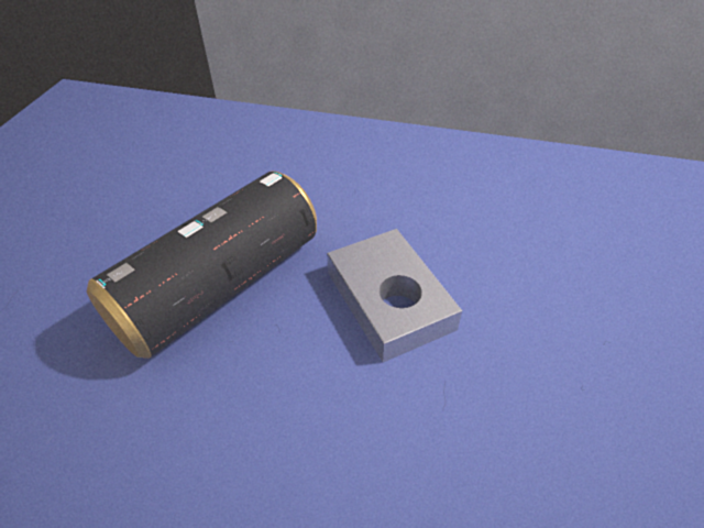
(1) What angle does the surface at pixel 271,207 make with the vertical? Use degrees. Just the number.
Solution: 60
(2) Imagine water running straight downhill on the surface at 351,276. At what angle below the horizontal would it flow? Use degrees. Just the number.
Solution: 1
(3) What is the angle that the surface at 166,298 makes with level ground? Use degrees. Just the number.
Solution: 53
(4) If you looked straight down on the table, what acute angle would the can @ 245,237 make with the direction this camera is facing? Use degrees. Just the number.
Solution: 43
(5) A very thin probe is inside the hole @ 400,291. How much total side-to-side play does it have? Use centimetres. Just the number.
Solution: 2.5
